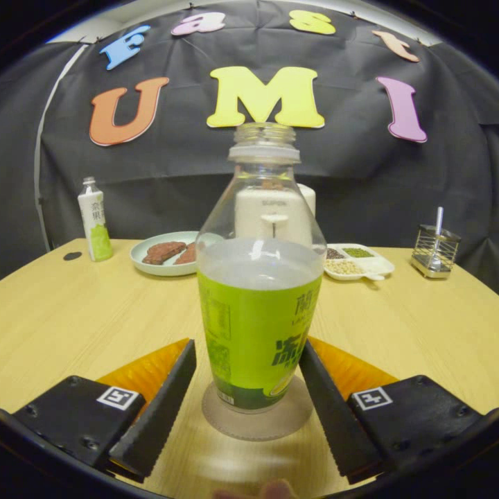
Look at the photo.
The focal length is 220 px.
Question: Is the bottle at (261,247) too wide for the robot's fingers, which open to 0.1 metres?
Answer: no

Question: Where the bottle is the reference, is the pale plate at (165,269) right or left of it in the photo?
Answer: left

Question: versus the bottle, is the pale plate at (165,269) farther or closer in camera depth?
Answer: farther

